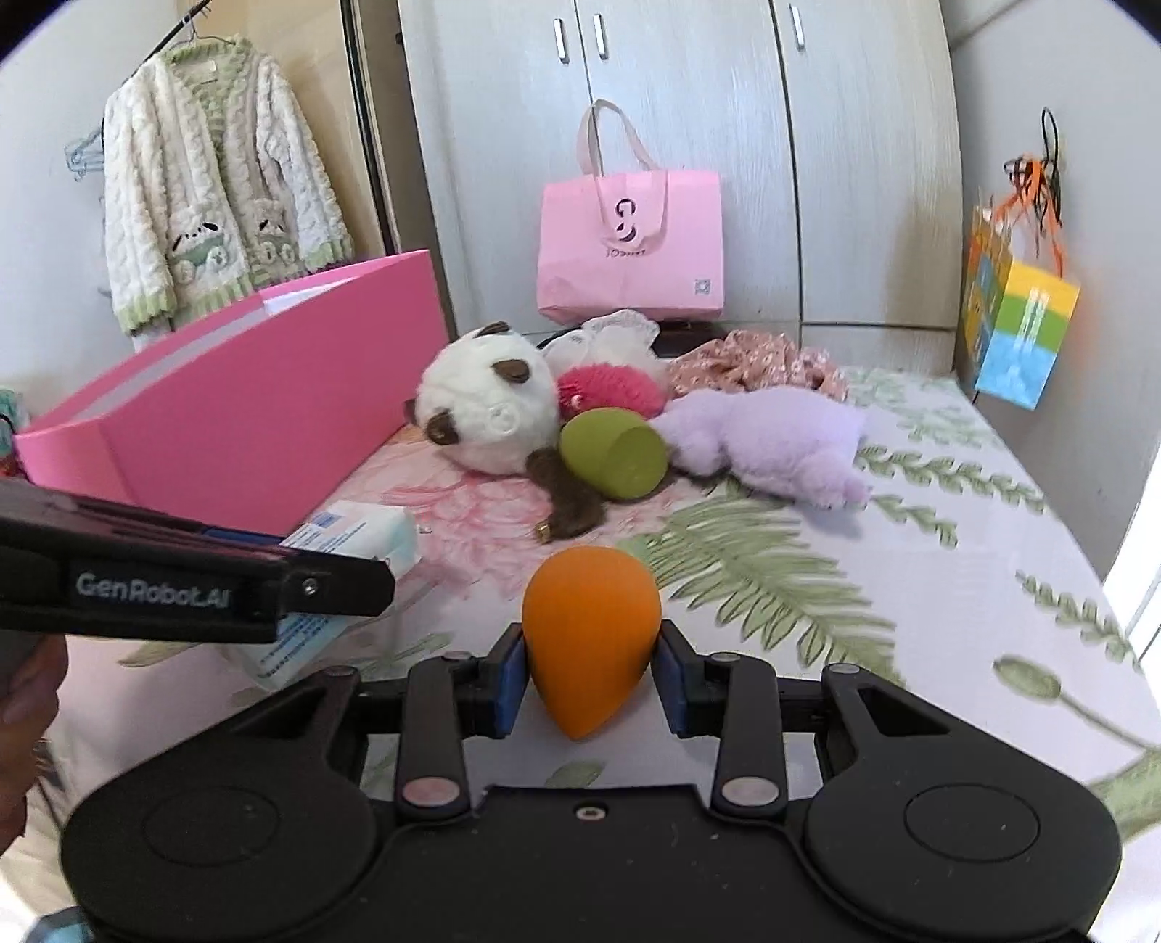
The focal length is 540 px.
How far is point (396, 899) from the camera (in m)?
0.040
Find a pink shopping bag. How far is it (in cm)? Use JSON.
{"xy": [632, 247], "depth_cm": 80.9}
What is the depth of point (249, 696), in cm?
16.9
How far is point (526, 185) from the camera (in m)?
0.879
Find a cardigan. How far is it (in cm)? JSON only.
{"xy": [211, 189], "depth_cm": 70.7}
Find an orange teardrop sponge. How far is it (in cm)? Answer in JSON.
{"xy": [590, 632], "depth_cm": 12.3}
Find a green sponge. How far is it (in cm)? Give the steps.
Position in the image: (614, 454)
Edge pixels: (575, 417), (655, 488)
Apparent span = √((655 - 575)² + (488 - 417)²) = 107 px
True span ≈ 5.0 cm
Distance = focal length · true span / apparent span = 540 · 5.0 / 107 = 25.2 cm
